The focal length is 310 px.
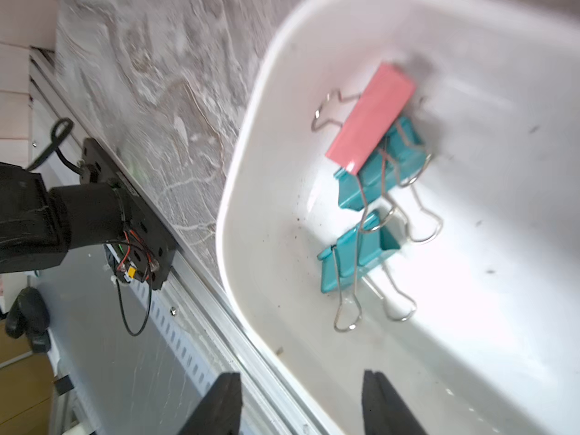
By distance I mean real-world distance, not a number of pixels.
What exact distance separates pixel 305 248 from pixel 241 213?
0.172ft

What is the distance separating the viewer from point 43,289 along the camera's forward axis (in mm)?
653

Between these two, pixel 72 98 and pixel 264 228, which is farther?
pixel 72 98

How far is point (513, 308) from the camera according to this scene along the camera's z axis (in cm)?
14.4

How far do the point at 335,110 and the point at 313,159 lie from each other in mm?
29

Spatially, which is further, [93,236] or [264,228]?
[93,236]

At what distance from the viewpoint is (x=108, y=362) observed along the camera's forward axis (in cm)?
49.8

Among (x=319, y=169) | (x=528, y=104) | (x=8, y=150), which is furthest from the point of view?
(x=8, y=150)

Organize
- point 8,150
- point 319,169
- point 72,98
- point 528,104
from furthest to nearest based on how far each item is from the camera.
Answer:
point 8,150
point 72,98
point 319,169
point 528,104

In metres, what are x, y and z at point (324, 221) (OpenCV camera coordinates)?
(0.022, 0.002, 0.197)

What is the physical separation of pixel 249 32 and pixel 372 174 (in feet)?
0.451

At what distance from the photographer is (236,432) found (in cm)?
9.0

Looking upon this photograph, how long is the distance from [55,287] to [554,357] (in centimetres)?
73.1

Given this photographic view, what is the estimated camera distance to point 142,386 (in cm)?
43.5

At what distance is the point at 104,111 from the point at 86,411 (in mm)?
555

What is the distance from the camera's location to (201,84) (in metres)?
0.256

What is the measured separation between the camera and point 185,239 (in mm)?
311

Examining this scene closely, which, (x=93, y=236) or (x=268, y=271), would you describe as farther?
(x=93, y=236)

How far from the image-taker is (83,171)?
1.289 ft

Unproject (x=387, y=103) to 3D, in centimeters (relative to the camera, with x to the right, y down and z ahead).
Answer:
(4.6, -5.0, 14.1)

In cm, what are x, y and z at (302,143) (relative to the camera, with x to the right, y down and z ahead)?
(0.7, -3.8, 16.6)

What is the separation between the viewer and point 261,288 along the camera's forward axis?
0.583 ft

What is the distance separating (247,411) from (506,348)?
235mm
